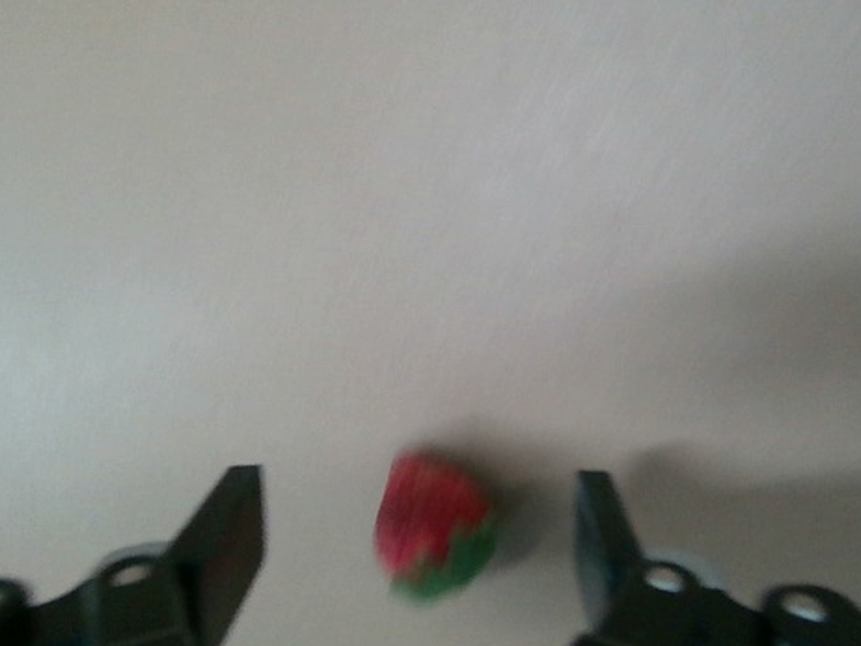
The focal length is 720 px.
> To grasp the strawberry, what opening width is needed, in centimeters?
About 3.1 cm.
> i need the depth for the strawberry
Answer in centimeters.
Around 18.4 cm.
